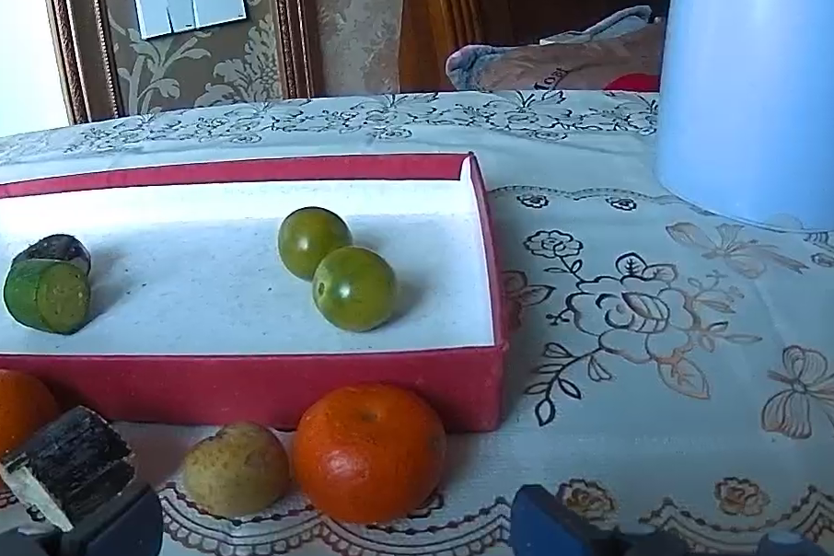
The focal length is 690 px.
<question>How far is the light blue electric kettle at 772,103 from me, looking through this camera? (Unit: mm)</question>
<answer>The depth is 318 millimeters.</answer>
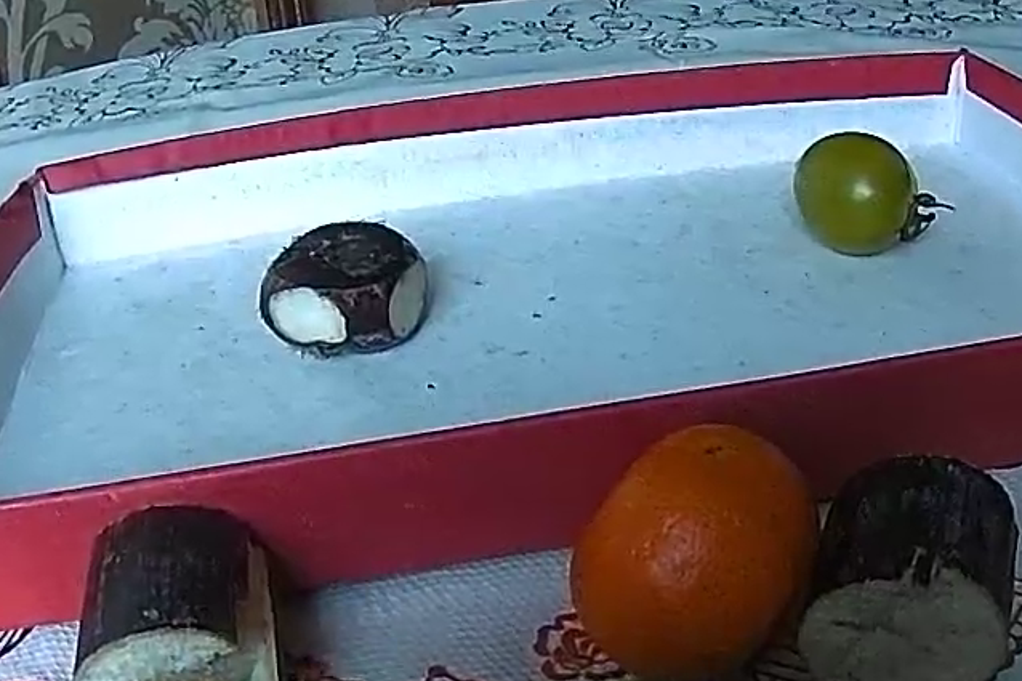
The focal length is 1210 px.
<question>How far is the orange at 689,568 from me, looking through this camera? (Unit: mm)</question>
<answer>The depth is 179 millimeters.</answer>
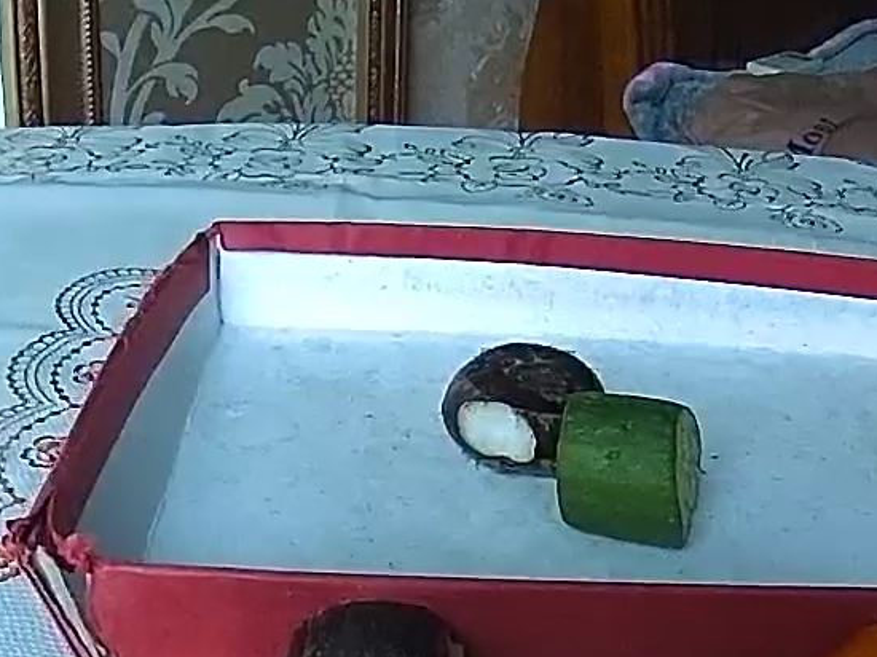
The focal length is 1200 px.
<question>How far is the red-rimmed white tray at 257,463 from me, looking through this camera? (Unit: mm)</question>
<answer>The depth is 308 millimeters.</answer>
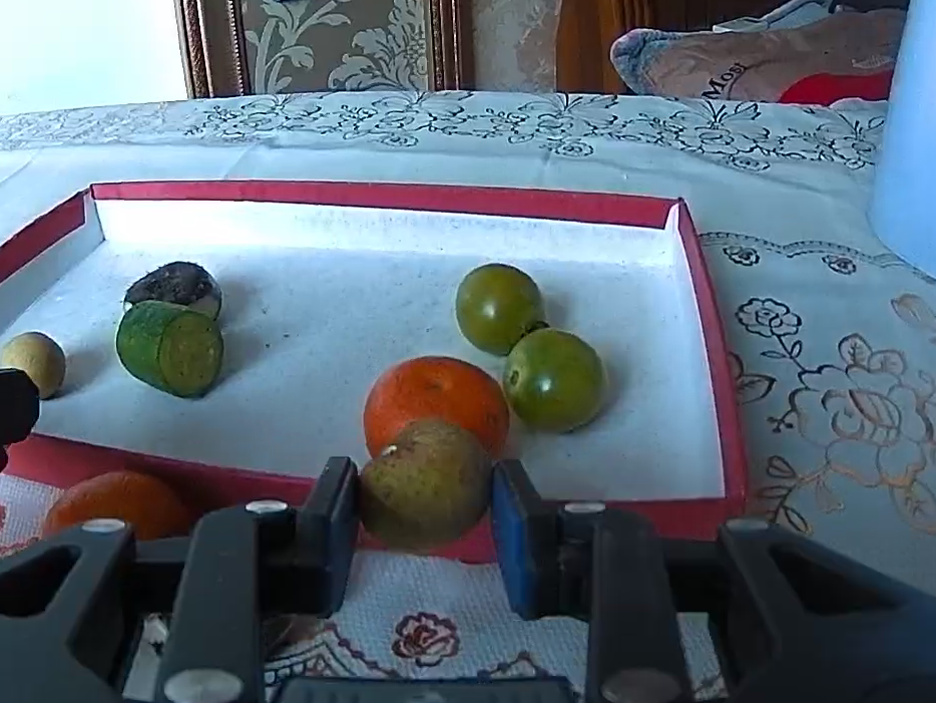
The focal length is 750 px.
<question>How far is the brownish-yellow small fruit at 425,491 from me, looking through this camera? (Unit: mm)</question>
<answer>The depth is 130 millimeters.</answer>
